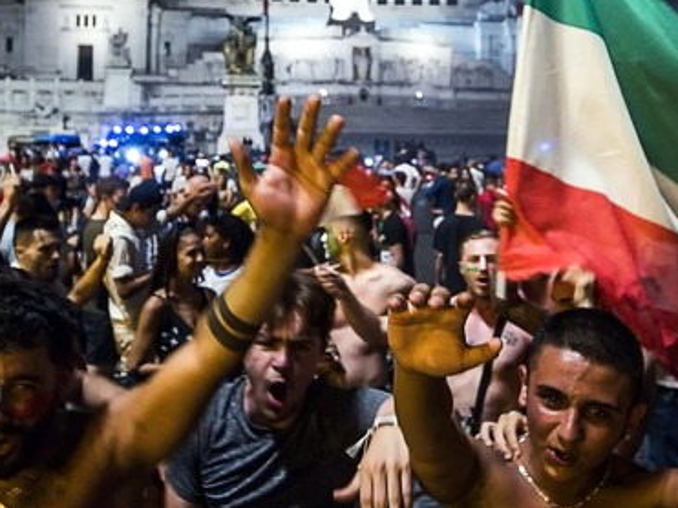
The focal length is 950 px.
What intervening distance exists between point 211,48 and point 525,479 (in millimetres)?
63002

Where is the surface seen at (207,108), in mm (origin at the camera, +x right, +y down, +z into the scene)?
(-6254, -6887, 44570)

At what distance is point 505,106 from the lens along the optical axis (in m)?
47.9

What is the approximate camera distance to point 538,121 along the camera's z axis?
3.50 m

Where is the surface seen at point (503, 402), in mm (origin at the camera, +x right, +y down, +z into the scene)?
(674, 612, 3929)

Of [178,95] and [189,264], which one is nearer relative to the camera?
[189,264]

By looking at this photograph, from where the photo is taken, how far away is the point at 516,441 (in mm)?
2367

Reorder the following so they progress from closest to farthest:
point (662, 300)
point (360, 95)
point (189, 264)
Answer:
1. point (662, 300)
2. point (189, 264)
3. point (360, 95)

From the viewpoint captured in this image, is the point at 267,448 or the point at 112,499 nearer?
the point at 112,499

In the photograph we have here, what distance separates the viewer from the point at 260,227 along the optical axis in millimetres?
1852

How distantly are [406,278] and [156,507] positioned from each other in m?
2.14

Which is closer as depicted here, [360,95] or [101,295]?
[101,295]

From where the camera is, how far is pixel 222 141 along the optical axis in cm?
3072

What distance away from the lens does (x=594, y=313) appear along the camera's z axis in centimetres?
215

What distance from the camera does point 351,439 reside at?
2575 mm

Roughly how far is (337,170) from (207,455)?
1.01 metres

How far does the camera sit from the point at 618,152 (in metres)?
3.52

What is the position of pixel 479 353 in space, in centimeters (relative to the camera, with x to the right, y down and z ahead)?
(27, 19, 181)

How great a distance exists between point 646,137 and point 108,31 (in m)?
59.5

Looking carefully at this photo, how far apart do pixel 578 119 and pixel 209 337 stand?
7.16 feet

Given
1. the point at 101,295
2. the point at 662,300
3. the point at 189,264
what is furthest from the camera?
the point at 101,295

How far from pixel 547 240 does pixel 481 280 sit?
62 centimetres

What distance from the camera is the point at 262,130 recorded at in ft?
104
